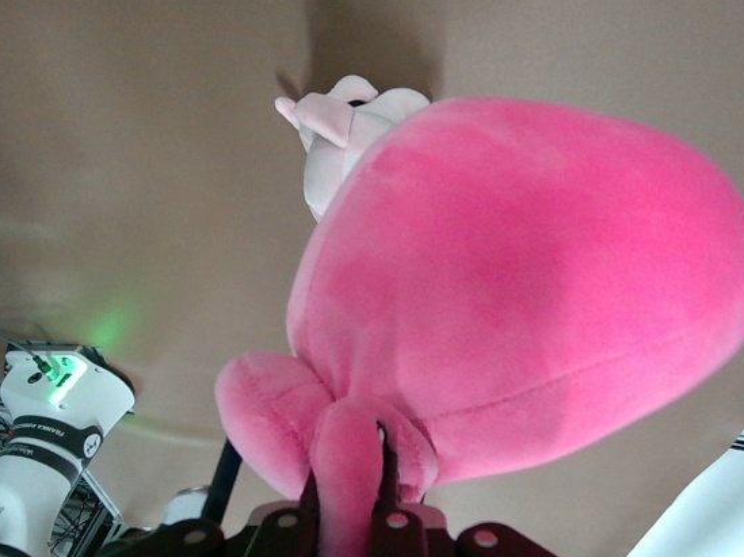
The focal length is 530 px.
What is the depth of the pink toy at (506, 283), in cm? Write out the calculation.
Physical size ≈ 19.1 cm
Endpoints: (252, 464), (694, 150)
Size in pixels = √((694 - 252)² + (464 - 150)²) = 542 px
Distance from the camera = focal length × physical size / size in pixels = 530 × 19.1 / 542 = 18.7 cm
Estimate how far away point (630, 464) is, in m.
0.846
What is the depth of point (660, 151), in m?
0.190
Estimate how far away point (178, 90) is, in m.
0.500
